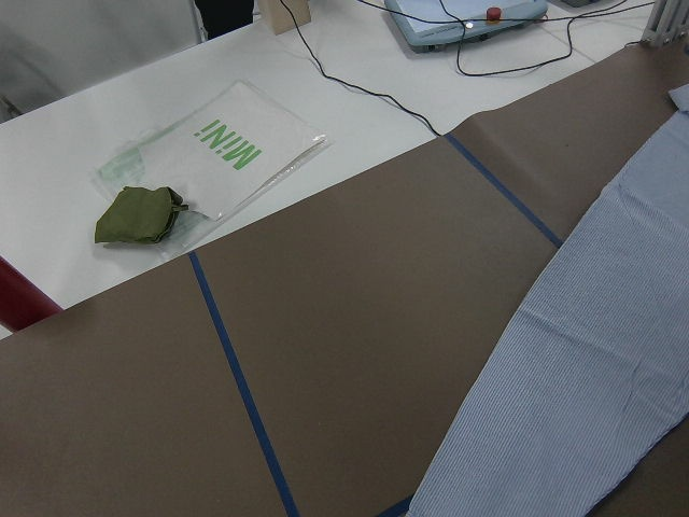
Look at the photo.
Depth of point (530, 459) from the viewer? Approx. 46.3 cm.
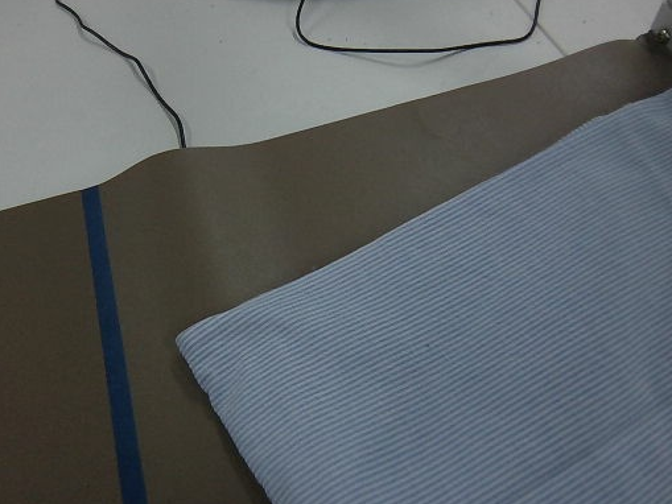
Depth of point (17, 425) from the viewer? Approx. 27.1 cm.
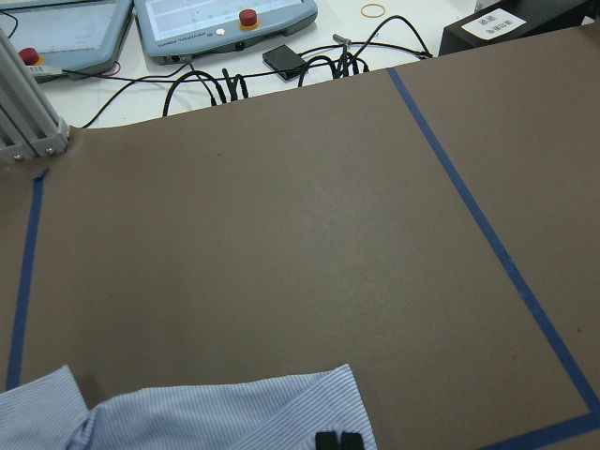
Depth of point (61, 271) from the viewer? Approx. 38.0 cm.
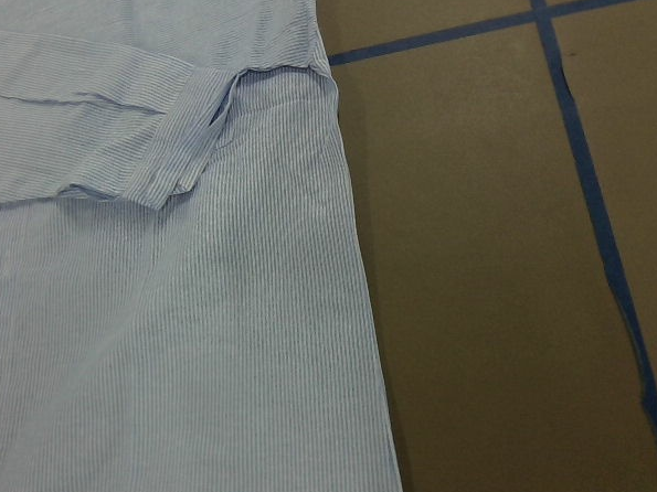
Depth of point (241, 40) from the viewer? Approx. 39.3 cm.
